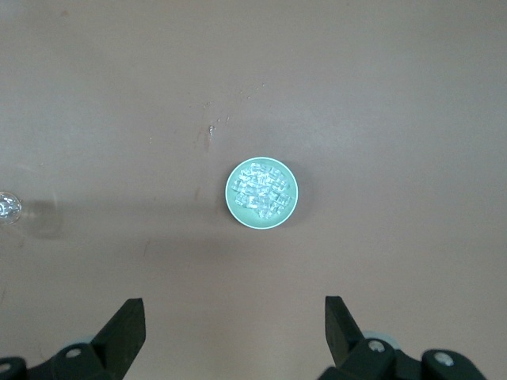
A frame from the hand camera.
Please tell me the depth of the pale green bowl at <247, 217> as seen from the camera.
Approx. 0.600 m.

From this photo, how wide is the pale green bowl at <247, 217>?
Approx. 0.136 m.

